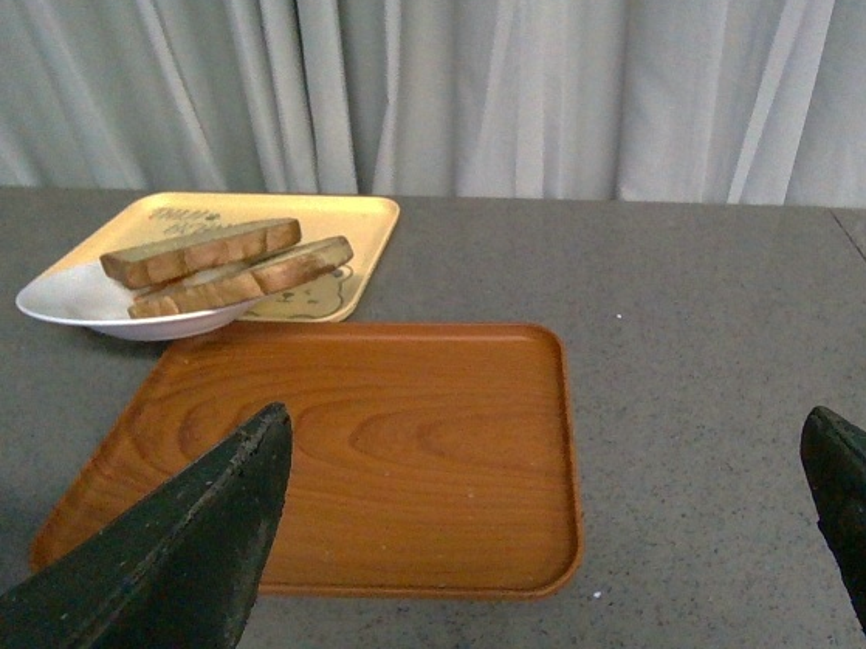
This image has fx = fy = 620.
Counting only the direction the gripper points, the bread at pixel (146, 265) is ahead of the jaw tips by 30.7 centimetres.
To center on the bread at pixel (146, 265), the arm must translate left.
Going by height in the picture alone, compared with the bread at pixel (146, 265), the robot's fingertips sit lower.
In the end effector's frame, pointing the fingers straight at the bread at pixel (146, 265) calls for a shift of 25.7 centimetres left and 13.7 centimetres down.
